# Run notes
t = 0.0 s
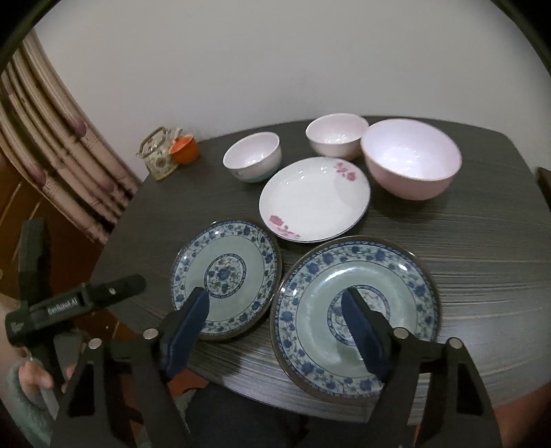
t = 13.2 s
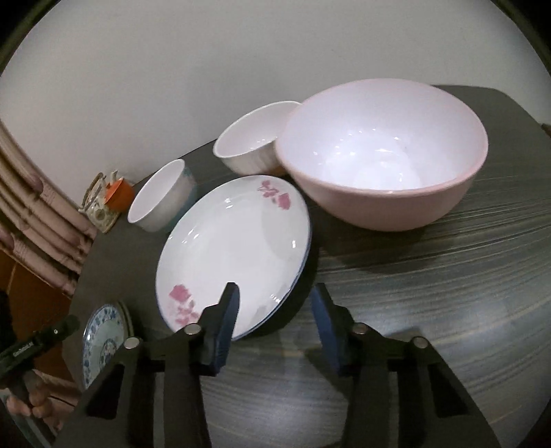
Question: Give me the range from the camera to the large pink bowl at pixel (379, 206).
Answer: 8.4 centimeters.

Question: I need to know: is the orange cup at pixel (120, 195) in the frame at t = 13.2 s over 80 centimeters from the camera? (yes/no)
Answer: No.

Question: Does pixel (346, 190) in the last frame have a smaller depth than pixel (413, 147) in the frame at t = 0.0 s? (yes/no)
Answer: Yes.

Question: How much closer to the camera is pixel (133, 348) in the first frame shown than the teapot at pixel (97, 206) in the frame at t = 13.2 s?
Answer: 33.7 centimeters.

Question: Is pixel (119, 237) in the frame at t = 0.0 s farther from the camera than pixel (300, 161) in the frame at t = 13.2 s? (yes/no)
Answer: Yes.

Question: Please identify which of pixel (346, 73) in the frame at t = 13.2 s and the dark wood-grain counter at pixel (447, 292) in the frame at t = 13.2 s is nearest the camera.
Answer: The dark wood-grain counter at pixel (447, 292) in the frame at t = 13.2 s.

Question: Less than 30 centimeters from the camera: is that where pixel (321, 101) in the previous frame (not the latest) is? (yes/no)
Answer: No.

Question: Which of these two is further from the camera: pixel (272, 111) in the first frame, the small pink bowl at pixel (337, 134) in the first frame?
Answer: Pixel (272, 111) in the first frame.

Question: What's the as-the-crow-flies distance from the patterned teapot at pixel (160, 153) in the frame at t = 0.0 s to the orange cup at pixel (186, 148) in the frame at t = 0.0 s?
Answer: 9.5 centimeters.

